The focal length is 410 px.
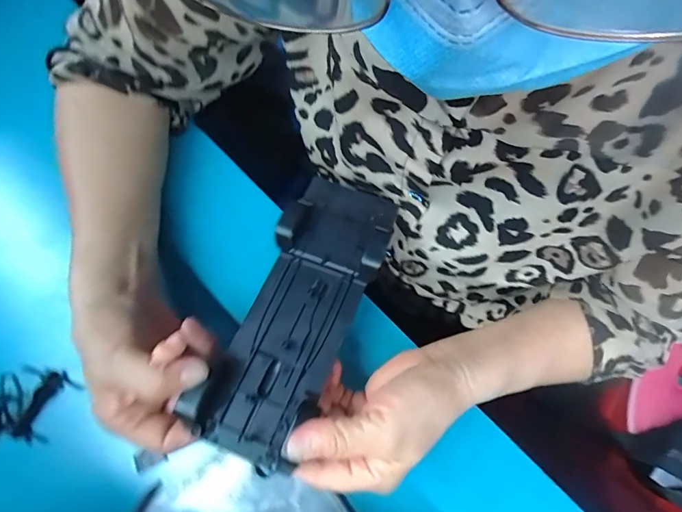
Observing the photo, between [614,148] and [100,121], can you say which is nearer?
[614,148]

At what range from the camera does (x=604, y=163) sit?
0.691 feet

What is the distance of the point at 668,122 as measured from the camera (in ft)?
0.608

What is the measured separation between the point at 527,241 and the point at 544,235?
0.040 ft

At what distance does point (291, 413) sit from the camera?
0.263 meters

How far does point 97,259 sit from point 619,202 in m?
0.337

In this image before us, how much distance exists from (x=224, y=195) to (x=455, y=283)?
225 millimetres

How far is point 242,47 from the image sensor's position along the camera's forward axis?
368 millimetres

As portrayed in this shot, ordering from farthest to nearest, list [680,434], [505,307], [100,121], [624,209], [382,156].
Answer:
[680,434], [505,307], [100,121], [382,156], [624,209]

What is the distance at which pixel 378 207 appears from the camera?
31.3 cm

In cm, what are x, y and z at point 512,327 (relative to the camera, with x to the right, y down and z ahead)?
(12.8, 5.3, 29.8)

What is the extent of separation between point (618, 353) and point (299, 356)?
0.224 m

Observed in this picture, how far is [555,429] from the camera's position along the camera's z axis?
0.545 meters

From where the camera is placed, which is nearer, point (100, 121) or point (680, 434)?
point (100, 121)

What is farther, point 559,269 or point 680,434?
point 680,434

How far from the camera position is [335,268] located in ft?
0.979

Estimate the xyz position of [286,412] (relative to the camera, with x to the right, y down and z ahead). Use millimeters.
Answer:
(-33, 98, 264)

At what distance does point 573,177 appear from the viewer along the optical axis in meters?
0.222

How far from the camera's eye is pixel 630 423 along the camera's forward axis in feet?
1.706

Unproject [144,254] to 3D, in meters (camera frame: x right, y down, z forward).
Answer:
(-0.145, -0.001, 0.324)

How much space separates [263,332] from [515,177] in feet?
0.632

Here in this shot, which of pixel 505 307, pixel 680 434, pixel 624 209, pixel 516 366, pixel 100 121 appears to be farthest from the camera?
pixel 680 434

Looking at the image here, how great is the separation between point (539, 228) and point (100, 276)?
0.942 feet
